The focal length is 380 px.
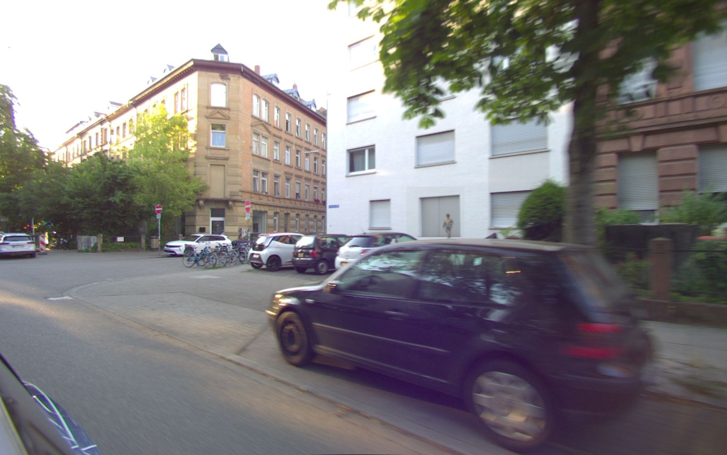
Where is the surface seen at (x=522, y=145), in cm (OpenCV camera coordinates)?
(625, -300, 1437)

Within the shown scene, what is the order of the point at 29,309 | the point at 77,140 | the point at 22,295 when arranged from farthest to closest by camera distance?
the point at 77,140 → the point at 22,295 → the point at 29,309

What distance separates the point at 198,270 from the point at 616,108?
1592cm

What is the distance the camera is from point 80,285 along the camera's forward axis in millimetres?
11281

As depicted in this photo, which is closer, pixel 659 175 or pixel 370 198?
pixel 659 175

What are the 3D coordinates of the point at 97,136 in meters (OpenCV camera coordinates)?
(-34.72, -11.59, 50.33)

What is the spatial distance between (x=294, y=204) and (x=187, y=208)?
1430 cm

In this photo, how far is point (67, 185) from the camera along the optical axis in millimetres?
28418

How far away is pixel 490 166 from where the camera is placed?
15.0m

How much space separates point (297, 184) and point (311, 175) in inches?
135

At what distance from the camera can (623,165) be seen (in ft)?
40.7

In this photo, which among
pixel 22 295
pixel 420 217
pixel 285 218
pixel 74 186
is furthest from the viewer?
pixel 285 218

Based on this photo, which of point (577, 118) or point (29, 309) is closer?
point (577, 118)

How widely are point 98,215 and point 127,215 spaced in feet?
5.73

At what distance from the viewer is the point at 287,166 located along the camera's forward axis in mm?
39445

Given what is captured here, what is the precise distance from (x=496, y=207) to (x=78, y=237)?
31.6 meters

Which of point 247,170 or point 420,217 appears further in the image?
point 247,170

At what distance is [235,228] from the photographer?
105ft

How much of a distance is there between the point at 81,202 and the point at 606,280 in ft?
97.9

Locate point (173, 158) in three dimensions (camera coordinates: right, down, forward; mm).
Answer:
(-13739, -4884, 28188)

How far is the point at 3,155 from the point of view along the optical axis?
34157 mm

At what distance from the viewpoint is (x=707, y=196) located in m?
9.33

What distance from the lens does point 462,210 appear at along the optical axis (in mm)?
15848
